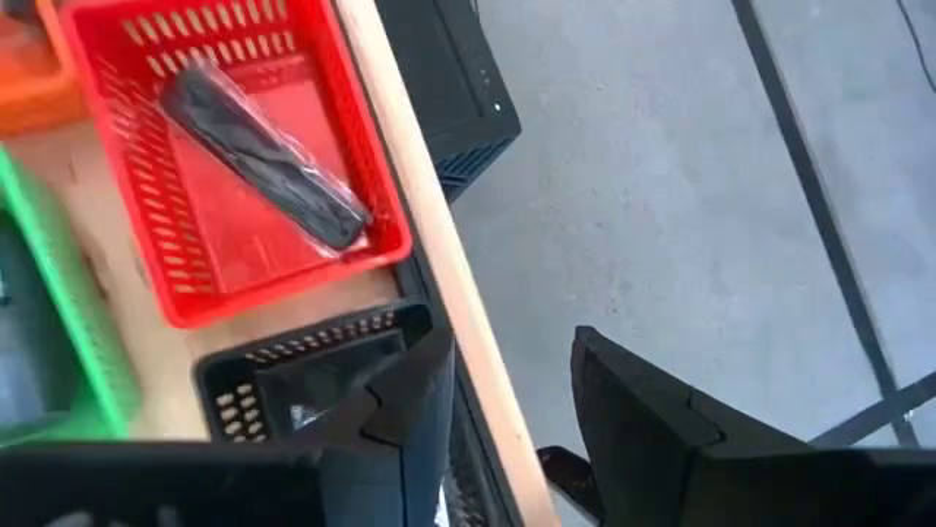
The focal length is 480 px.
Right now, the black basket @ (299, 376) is 191 mm from the gripper tips.
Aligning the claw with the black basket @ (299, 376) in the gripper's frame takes 105 mm to the left and 95 mm down.
